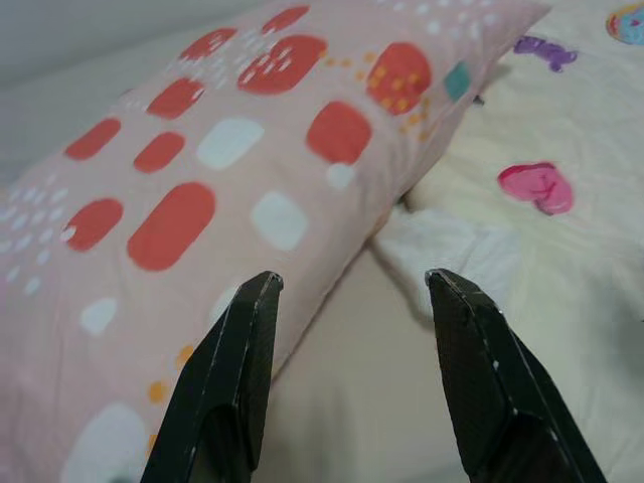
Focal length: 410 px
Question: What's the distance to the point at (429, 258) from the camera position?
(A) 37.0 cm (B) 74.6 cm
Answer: (A) 37.0 cm

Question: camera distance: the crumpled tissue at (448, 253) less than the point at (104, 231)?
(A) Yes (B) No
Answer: (B) No

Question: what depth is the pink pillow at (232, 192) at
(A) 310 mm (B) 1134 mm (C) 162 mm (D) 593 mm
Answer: (A) 310 mm

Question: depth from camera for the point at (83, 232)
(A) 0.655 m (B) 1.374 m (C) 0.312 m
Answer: (C) 0.312 m

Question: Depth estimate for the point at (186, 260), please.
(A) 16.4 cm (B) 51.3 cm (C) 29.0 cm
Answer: (C) 29.0 cm

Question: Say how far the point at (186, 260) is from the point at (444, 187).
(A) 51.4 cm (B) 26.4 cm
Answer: (B) 26.4 cm

